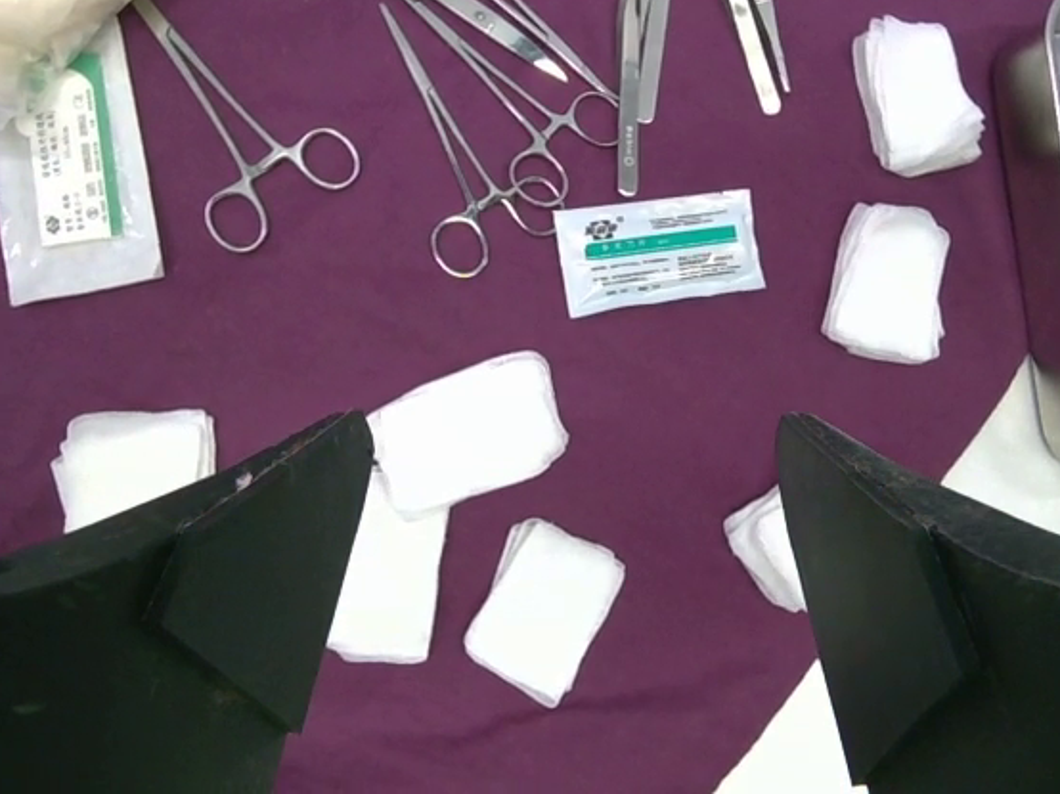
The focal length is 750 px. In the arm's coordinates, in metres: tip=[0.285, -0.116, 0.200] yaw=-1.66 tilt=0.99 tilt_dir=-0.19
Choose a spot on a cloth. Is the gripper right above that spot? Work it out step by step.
Cloth: at (538, 622)
Spot straight below the gripper: (523, 422)
Offset right in the image ~ 0.008 m
Offset up in the image ~ -0.087 m
Image right, in the arm's axes = (cos(yaw), sin(yaw)) = (cos(-1.66), sin(-1.66)) = (-0.089, -0.996)
Image up, in the arm's axes = (-sin(yaw), cos(yaw)) = (0.996, -0.089)
Move = offset right * image right + offset up * image up = 0.008 * (-0.089, -0.996) + (-0.087) * (0.996, -0.089) = (-0.087, 0.000) m
New position = tip + move = (0.285, -0.116) + (-0.087, 0.000) = (0.198, -0.116) m
Distance to move = sqrt((-0.087)**2 + 0.000**2) = 0.087 m
Lined up (within 0.02 m)? 0.087 >= 0.02, so no
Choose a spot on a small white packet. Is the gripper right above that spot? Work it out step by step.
Small white packet: at (69, 173)
Spot straight below the gripper: (523, 422)
Offset right in the image ~ -0.187 m
Offset up in the image ~ 0.103 m
Image right, in the arm's axes = (cos(yaw), sin(yaw)) = (cos(-1.66), sin(-1.66)) = (-0.089, -0.996)
Image up, in the arm's axes = (-sin(yaw), cos(yaw)) = (0.996, -0.089)
Move = offset right * image right + offset up * image up = -0.187 * (-0.089, -0.996) + 0.103 * (0.996, -0.089) = (0.119, 0.177) m
New position = tip + move = (0.285, -0.116) + (0.119, 0.177) = (0.404, 0.061) m
Distance to move = sqrt(0.119**2 + 0.177**2) = 0.213 m
Lined up (within 0.02 m)? 0.213 >= 0.02, so no
